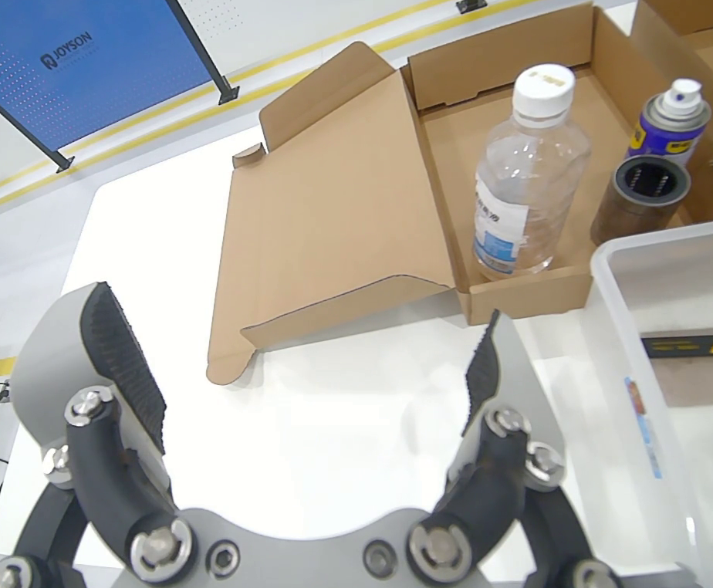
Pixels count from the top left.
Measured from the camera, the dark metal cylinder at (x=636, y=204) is 0.285 m away.
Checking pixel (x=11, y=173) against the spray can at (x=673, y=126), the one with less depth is the spray can at (x=673, y=126).
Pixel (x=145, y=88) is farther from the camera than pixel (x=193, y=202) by 1.694 m.
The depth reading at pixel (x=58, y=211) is 2.160 m.
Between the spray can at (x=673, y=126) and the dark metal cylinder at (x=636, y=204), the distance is 0.063 m.
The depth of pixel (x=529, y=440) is 0.089 m.
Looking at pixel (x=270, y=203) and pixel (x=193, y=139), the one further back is pixel (x=193, y=139).
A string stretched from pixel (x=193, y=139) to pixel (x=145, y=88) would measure 0.561 m.
